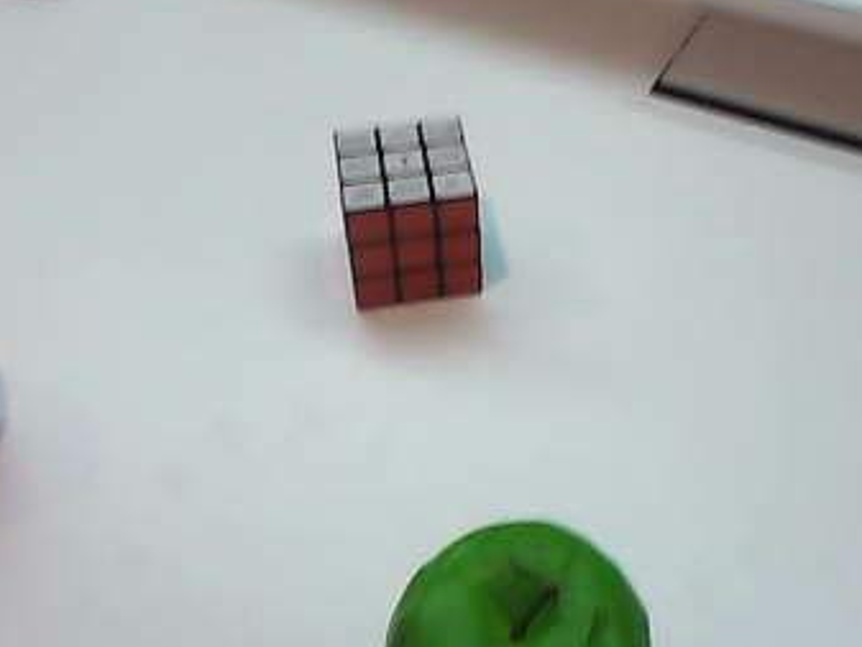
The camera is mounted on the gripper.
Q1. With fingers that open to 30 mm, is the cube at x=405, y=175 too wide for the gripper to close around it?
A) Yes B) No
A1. A)

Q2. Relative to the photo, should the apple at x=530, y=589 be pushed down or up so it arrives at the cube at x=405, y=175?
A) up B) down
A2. A)

